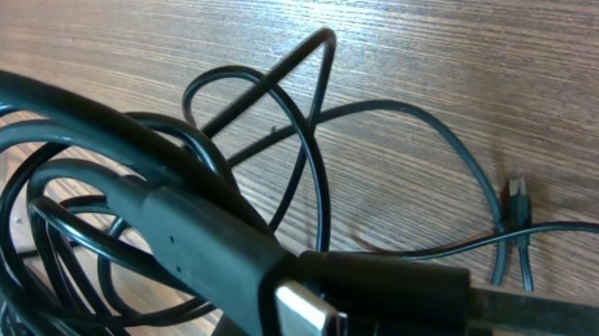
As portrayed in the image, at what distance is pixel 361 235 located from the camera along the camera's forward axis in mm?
227

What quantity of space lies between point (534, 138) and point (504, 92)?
22mm

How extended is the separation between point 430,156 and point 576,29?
7.5 centimetres

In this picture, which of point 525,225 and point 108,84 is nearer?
point 525,225

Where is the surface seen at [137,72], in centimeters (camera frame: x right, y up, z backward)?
(-13.0, 7.7, -32.5)

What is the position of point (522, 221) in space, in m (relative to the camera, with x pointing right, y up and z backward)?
(0.092, -0.022, -0.181)

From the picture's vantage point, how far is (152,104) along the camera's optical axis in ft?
1.045

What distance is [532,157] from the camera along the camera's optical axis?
178mm

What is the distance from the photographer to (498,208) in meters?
0.186

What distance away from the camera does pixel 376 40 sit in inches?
8.25

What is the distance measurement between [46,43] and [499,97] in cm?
42.6

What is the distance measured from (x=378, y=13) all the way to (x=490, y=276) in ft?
0.437

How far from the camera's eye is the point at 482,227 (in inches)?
7.56

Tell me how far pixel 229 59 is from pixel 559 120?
0.184m

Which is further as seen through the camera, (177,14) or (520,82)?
(177,14)

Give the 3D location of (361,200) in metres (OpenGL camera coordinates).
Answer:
(0.032, -0.017, -0.225)

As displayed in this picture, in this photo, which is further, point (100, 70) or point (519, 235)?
point (100, 70)

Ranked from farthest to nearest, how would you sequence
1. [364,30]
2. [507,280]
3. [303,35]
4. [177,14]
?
[177,14]
[303,35]
[364,30]
[507,280]

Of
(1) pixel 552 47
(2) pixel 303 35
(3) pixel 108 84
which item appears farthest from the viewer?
(3) pixel 108 84

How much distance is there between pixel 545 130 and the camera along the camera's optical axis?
174 mm

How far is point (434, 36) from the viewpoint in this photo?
194 mm

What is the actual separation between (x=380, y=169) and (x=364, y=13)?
0.079 meters

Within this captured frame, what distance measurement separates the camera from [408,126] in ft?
0.674
